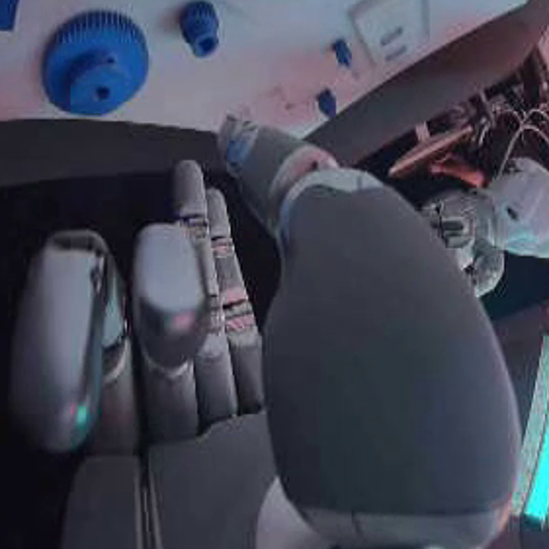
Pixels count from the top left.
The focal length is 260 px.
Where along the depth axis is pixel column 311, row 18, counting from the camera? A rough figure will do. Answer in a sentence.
The camera sees pixel column 311, row 18 at a depth of 156 mm.
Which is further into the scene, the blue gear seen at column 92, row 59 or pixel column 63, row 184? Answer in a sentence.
Of the blue gear seen at column 92, row 59 and pixel column 63, row 184, the one with the larger depth is pixel column 63, row 184.
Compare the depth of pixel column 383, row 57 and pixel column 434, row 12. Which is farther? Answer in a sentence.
Checking pixel column 383, row 57 against pixel column 434, row 12, the farther from the camera turns out to be pixel column 383, row 57.
